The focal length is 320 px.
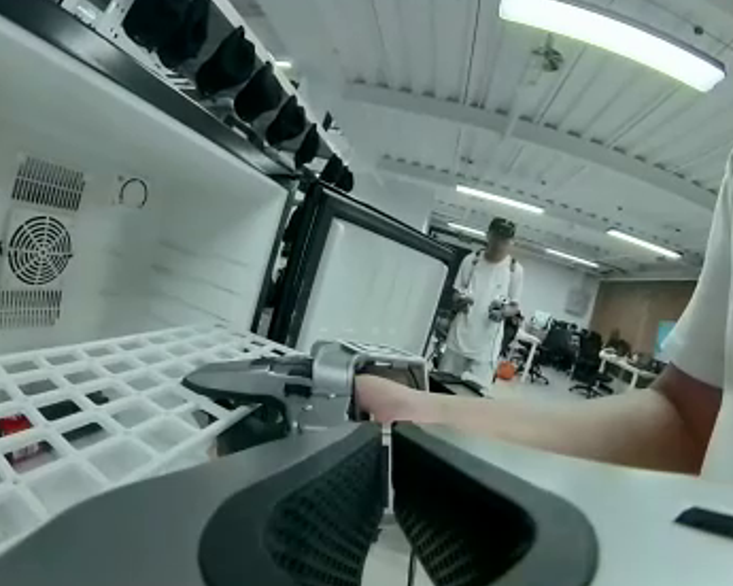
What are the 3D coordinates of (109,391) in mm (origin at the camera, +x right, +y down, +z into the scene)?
(-191, 75, 201)

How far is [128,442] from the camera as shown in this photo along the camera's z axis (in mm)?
161

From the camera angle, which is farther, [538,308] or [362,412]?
[538,308]

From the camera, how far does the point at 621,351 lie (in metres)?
4.117

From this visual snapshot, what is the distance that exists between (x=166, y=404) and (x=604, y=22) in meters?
1.894

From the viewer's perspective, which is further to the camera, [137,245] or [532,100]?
[532,100]

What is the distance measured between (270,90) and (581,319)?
4931mm

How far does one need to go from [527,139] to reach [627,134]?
927 mm

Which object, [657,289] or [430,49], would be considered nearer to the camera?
[430,49]

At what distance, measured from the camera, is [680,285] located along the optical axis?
3576mm

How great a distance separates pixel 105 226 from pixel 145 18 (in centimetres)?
64.5

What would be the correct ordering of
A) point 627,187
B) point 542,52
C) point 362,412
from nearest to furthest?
point 362,412 → point 542,52 → point 627,187

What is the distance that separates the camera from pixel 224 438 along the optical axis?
223mm

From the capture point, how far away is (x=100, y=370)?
0.212 metres

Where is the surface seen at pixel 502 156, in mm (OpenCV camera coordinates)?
(1543, -1560, 3278)

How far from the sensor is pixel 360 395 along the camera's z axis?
213 millimetres

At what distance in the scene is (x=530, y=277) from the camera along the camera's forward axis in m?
4.314

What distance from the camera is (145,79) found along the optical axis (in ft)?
0.543

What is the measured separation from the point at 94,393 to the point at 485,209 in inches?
171.80

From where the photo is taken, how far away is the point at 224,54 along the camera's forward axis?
0.845 metres

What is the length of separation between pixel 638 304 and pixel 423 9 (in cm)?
497.5

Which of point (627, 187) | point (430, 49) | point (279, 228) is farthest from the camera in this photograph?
point (627, 187)

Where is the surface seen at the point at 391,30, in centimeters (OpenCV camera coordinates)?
(17.0, -196.2, 196.6)
